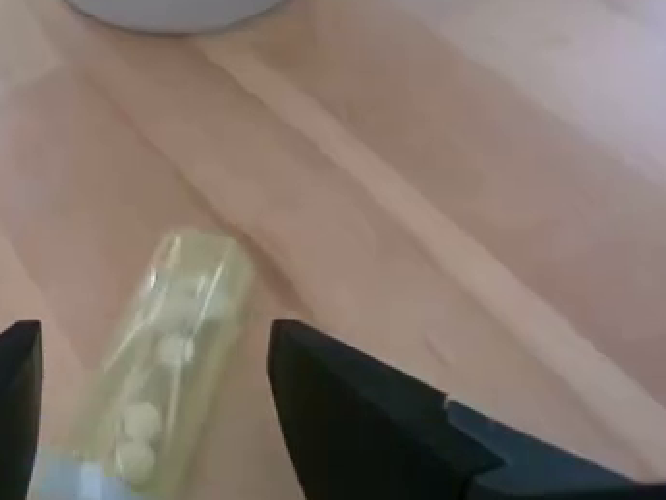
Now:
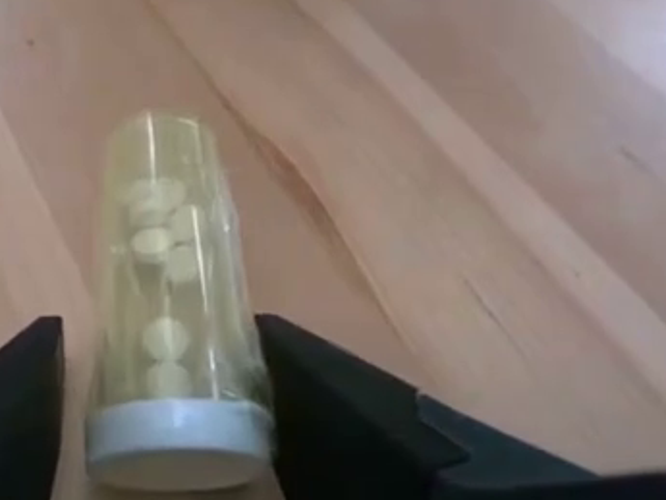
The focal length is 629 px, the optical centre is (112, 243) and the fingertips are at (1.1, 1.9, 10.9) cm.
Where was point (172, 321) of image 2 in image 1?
[150, 406]
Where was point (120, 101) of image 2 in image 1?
[105, 207]
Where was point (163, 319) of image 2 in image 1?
[143, 403]
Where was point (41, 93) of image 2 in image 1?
[35, 208]
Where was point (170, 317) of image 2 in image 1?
[149, 402]
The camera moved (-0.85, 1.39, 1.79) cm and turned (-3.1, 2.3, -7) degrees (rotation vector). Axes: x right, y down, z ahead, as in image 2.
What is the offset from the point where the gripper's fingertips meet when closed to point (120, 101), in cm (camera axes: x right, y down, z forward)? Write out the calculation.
In image 1: (105, 207)
Lens distortion: small
Without the rotation = (105, 207) rotated by (3.1, -2.3, 7) degrees = (86, 171)
Disparity in y = 171 - 101 = 70 px
Pixels from centre = 171 - 243 = -72 px
Depth = (focal length · move down - pixels from centre · move ahead) / disparity = (629 · 1.39 - (-72) · 1.79) / 70 = (874.31 - (-128.88)) / 70 = 1003.19 / 70 = 14.3 cm
Right of the camera = (x - centre x) · depth / focal length = (120 - 112) · 14.3 / 629 = 0.2 cm
Down from the camera = (y - centre y) · depth / focal length = (101 - 243) · 14.3 / 629 = -3.2 cm
From the fingertips = (right, down, depth) - fingertips = (0.2, -3.2, 14.3) - (1.1, 1.9, 10.9) = (-0.9, -5.1, 3.4) cm
Between the fingers? no
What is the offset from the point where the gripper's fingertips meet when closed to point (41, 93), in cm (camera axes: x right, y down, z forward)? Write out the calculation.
In image 1: (35, 208)
Lens distortion: small
Without the rotation = (35, 208) rotated by (3.1, -2.3, 7) degrees = (16, 163)
Disparity in y = 163 - 93 = 70 px
Pixels from centre = 163 - 243 = -80 px
Depth = (focal length · move down - pixels from centre · move ahead) / disparity = (629 · 1.39 - (-80) · 1.79) / 70 = (874.31 - (-143.2)) / 70 = 1017.51 / 70 = 14.5 cm
Right of the camera = (x - centre x) · depth / focal length = (41 - 112) · 14.5 / 629 = -1.6 cm
Down from the camera = (y - centre y) · depth / focal length = (93 - 243) · 14.5 / 629 = -3.5 cm
From the fingertips = (right, down, depth) - fingertips = (-1.6, -3.5, 14.5) - (1.1, 1.9, 10.9) = (-2.7, -5.4, 3.6) cm
Between the fingers? no
